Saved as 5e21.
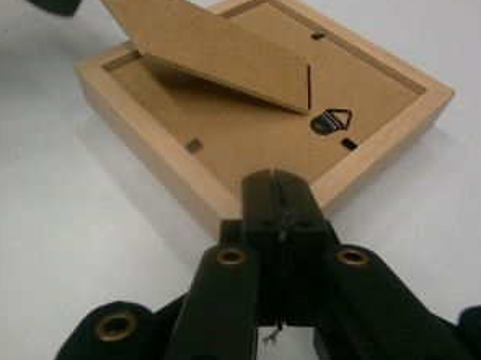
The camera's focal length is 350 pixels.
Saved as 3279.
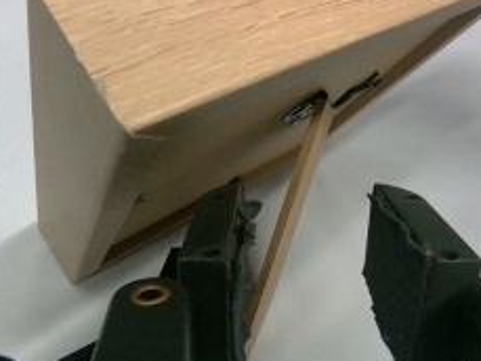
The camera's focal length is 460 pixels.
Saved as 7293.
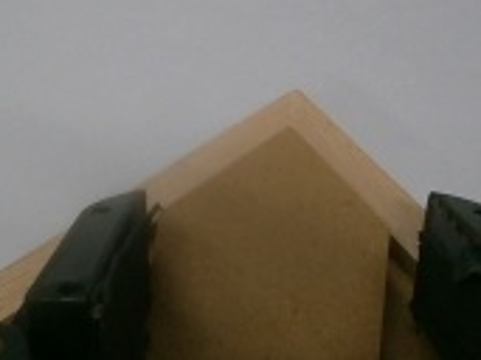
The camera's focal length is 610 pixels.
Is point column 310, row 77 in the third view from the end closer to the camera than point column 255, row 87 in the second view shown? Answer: No.
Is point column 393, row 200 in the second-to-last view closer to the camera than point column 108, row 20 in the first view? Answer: Yes.
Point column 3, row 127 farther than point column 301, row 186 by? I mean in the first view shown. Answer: 3.0 inches.
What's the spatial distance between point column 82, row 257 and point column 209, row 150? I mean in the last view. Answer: 2.4 inches.
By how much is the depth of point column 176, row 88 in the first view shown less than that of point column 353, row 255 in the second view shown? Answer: 1.1 inches.
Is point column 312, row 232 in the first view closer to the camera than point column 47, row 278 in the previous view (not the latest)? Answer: Yes.
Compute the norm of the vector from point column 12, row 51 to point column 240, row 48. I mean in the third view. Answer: 2.7 inches.
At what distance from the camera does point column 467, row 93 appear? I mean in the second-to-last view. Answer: 10.6 inches.
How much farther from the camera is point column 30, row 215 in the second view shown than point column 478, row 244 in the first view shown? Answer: 1.1 inches.
